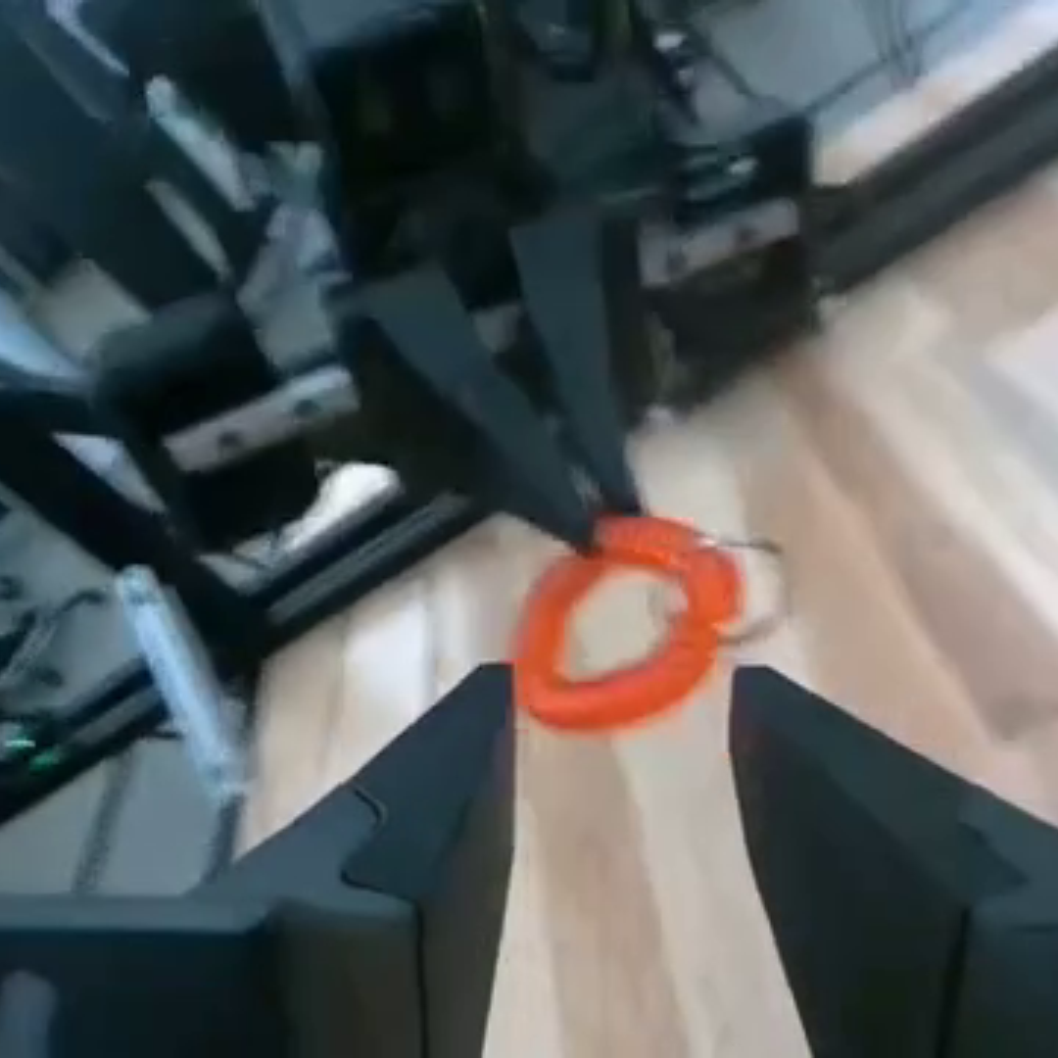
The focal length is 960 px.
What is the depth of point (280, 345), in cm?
23.8
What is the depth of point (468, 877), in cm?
7.3
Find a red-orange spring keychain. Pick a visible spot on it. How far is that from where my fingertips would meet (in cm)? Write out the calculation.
Where the fingertips would meet: at (624, 696), depth ~ 10.9 cm
Red-orange spring keychain: at (598, 703), depth ~ 17.2 cm
Forward = object depth - fingertip depth = 17.2 - 10.9 = 6.3 cm
Right of the fingertips ~ 0.1 cm
Down from the fingertips ~ 1.2 cm
Straight-line distance = sqrt(forward**2 + right**2 + down**2) = sqrt(6.3**2 + 0.1**2 + 1.2**2) = 6.4 cm
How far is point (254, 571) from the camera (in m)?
0.67
